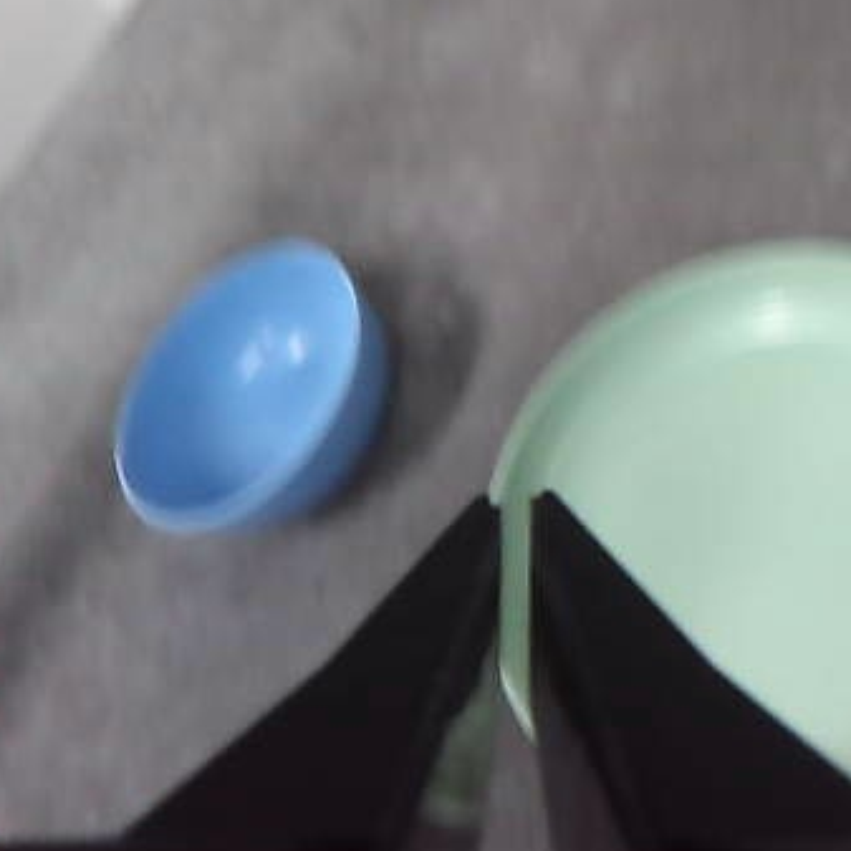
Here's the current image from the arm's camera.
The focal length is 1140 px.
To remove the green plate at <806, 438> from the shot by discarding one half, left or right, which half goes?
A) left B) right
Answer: B
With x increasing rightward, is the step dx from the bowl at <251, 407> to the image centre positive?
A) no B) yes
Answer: B
